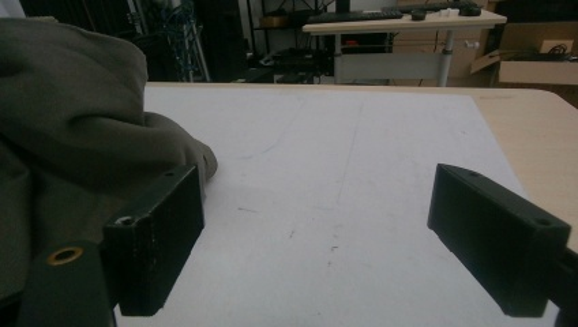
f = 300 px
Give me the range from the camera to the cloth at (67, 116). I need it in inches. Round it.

It's about 6in away.

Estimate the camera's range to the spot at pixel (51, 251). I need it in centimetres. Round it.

6cm from the camera.

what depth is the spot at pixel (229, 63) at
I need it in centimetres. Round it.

Depth: 243cm.

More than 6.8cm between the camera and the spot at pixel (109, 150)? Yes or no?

Yes

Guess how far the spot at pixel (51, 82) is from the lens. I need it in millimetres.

Somewhere near 142mm.

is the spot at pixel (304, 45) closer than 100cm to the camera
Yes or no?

No

